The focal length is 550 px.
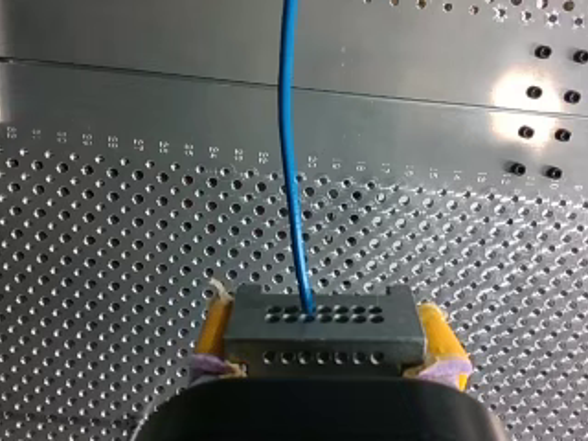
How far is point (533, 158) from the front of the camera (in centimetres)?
44.6

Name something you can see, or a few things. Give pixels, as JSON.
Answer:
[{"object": "blue cable", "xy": [293, 166]}, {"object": "dark grey connector", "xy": [322, 318]}]

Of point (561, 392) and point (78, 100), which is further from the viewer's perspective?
point (561, 392)

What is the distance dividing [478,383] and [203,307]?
0.26 m

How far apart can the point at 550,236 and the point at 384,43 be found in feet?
0.70

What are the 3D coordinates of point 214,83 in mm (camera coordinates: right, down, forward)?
(-62, -106, 438)

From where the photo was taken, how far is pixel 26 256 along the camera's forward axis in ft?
1.57

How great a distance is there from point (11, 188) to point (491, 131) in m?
0.39

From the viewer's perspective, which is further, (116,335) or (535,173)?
(116,335)

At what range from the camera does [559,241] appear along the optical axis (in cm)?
46.6

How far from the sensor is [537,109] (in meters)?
0.43

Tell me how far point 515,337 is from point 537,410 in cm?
8.4

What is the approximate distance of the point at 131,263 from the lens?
48.0 cm

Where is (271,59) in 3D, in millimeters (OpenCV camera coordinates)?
(-17, -123, 430)

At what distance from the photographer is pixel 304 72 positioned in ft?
1.42

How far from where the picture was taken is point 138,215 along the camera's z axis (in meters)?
0.47

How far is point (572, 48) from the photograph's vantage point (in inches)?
16.58
